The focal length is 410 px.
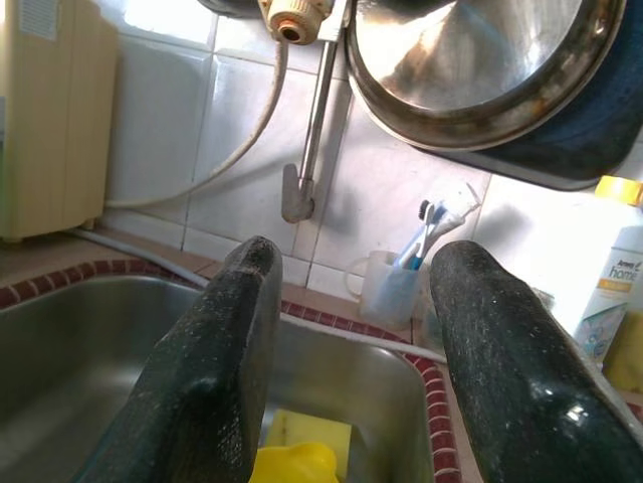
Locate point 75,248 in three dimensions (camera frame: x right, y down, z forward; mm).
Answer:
(-304, 14, 499)

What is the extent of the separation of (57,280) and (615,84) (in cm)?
59.6

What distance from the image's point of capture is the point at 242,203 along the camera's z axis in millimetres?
552

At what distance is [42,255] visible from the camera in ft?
1.50

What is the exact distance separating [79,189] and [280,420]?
0.38 meters

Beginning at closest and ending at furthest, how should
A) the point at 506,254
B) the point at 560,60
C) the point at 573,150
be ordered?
the point at 560,60 → the point at 573,150 → the point at 506,254

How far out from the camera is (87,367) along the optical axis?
47.2 centimetres

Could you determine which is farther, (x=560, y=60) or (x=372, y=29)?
(x=372, y=29)

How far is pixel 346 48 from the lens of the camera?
1.565 feet

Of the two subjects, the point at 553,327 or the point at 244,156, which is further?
the point at 244,156

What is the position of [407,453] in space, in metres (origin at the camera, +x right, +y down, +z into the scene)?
(0.077, 0.195, 0.362)

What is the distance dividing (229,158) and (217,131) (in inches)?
2.33

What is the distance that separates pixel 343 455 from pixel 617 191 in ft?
1.29

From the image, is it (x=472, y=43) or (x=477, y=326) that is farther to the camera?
(x=472, y=43)

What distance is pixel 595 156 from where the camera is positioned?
42.1cm

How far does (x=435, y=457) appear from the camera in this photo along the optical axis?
29.8 centimetres

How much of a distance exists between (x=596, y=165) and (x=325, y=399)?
15.58 inches

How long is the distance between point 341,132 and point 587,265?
0.31m

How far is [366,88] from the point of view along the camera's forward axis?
46.3 cm

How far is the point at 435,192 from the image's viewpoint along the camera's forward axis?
0.50 meters

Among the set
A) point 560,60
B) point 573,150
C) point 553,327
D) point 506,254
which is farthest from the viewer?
point 506,254

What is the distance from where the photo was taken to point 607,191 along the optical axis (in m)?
0.41

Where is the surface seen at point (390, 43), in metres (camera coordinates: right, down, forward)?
(0.072, -0.203, 0.428)
